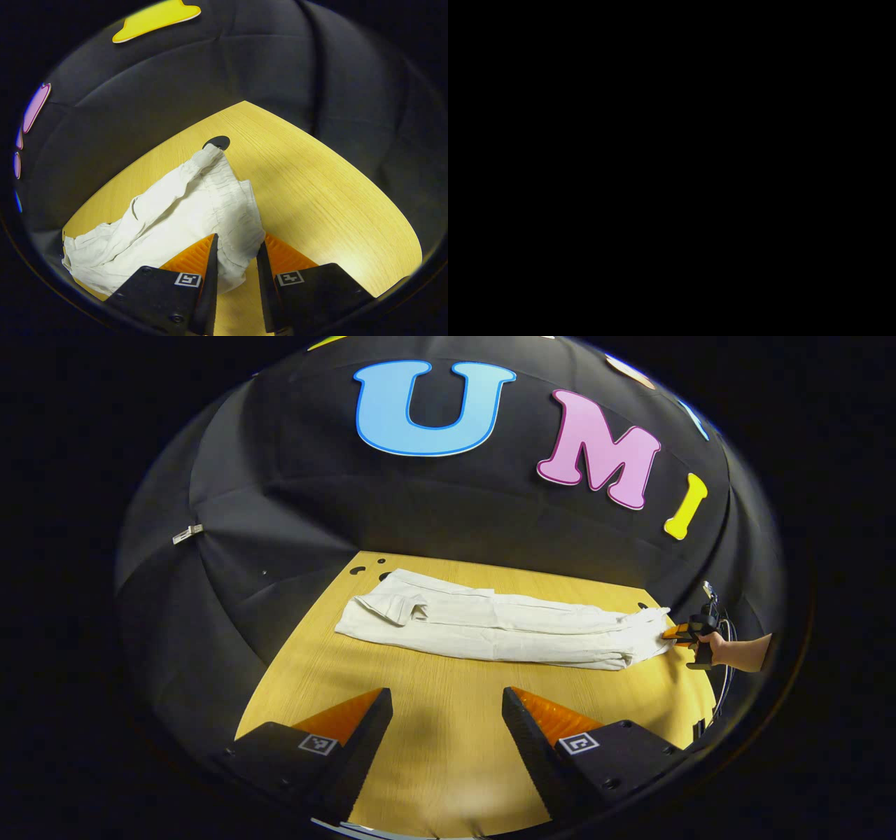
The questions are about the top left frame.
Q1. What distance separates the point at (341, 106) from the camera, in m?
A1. About 0.259 meters.

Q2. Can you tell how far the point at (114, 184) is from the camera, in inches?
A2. About 10.8 inches.

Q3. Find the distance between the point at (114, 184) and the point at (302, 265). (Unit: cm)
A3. About 36.9 centimeters.

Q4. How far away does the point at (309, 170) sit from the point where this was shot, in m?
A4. About 0.147 meters.

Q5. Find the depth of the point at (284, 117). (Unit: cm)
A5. About 37.3 centimeters.

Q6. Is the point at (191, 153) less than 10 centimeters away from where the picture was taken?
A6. No.

